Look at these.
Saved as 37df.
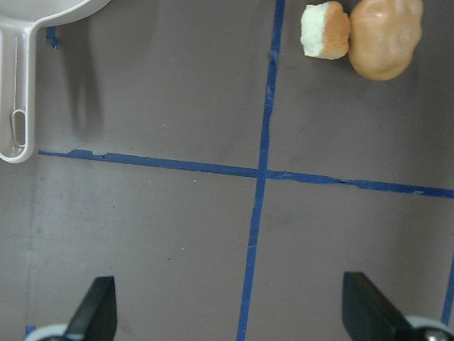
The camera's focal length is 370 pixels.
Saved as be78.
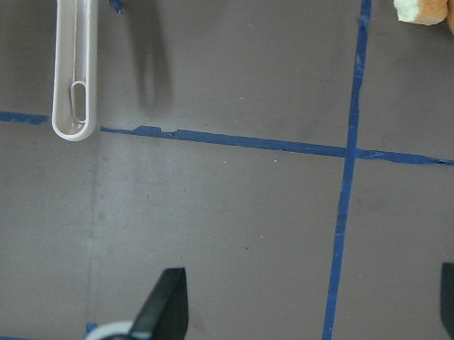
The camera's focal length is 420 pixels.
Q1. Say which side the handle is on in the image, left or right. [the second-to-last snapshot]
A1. left

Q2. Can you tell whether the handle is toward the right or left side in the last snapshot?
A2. left

